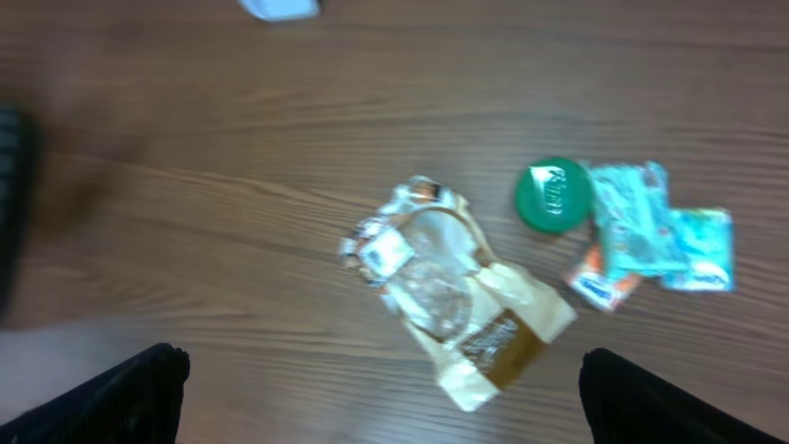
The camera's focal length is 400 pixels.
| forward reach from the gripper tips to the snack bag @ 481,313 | 0.254 m |
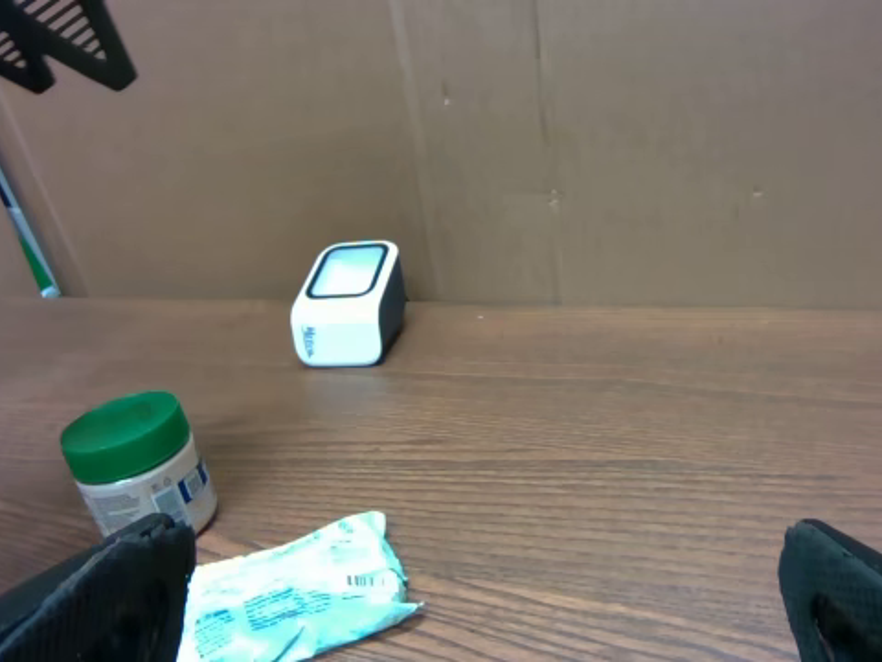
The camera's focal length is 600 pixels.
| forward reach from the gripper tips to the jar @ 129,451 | 0.205 m |
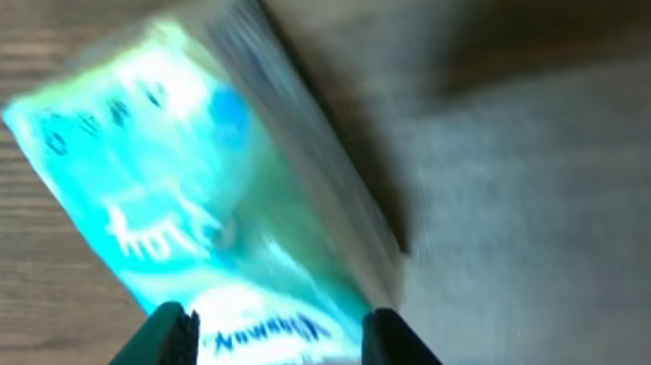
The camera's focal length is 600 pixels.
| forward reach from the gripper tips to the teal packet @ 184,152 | 0.015 m |
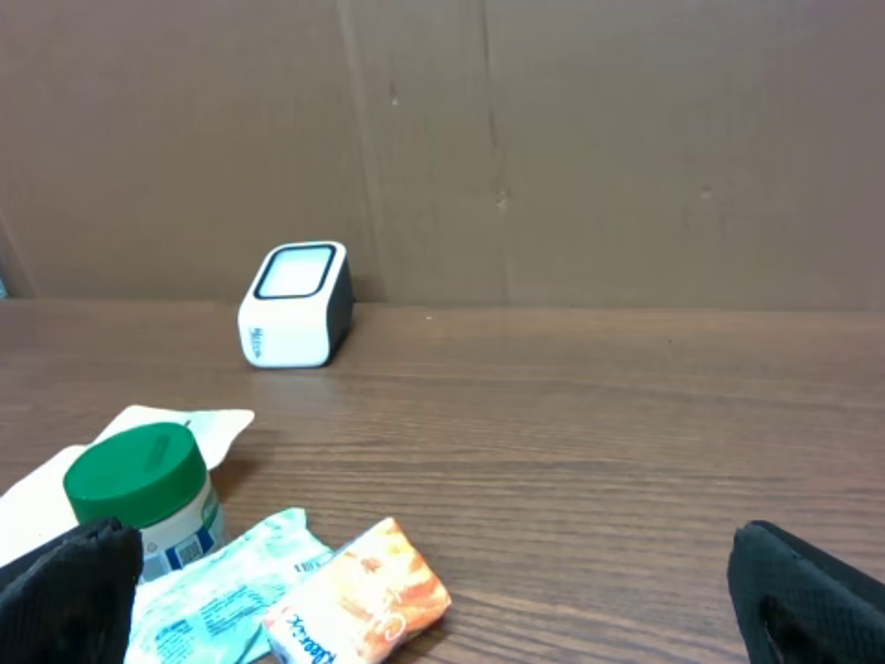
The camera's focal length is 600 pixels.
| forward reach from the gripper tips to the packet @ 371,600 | 0.125 m |
